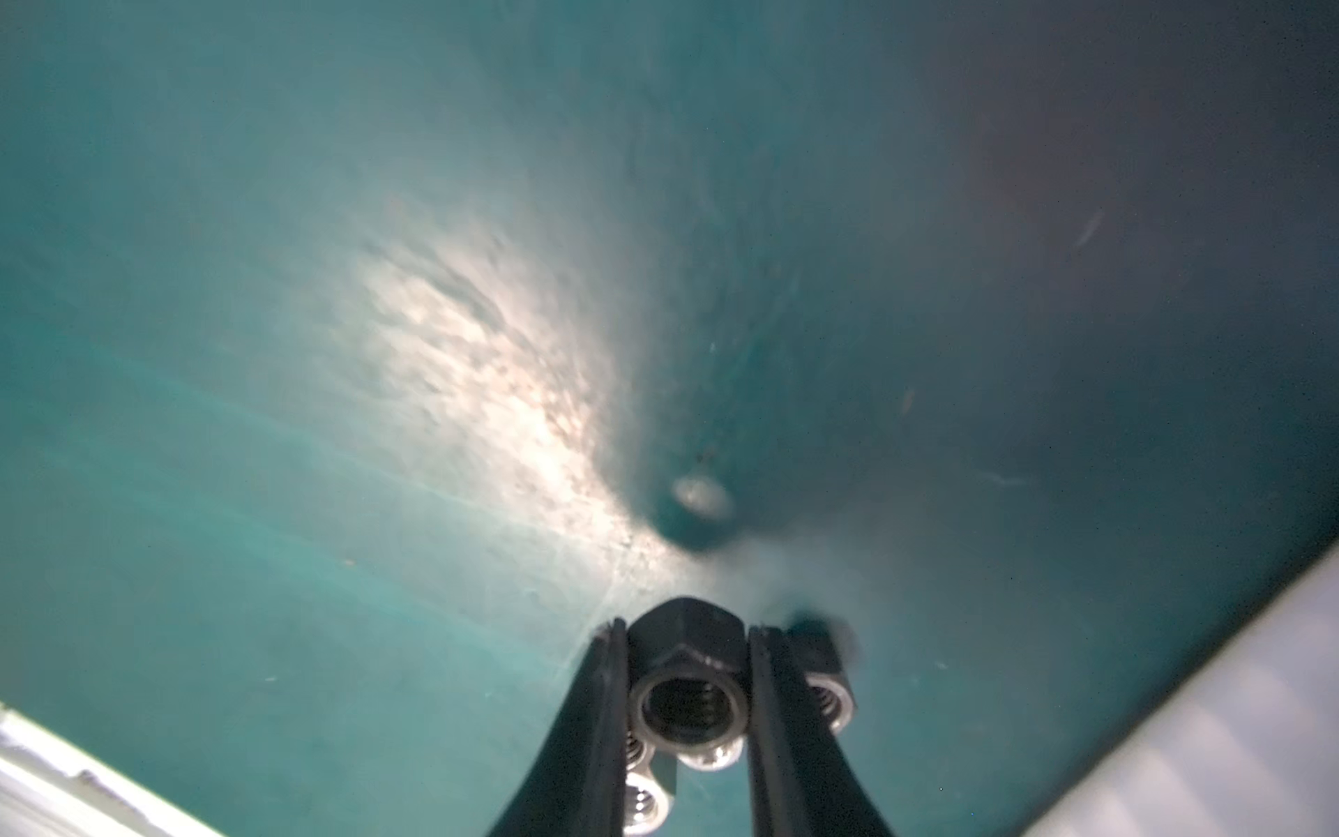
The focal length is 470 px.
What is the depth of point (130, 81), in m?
0.085
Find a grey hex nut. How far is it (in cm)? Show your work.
Position in the image: (685, 640)
Endpoints: (687, 597), (689, 754)
Size in the image = √((689 − 687)² + (754 − 597)²) = 157 px
Physical size ≈ 2.9 cm
Distance from the camera = focal length × physical size ÷ size in the image = 470 × 2.9 ÷ 157 = 8.7 cm
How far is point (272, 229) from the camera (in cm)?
9.3
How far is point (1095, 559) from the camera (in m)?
0.113
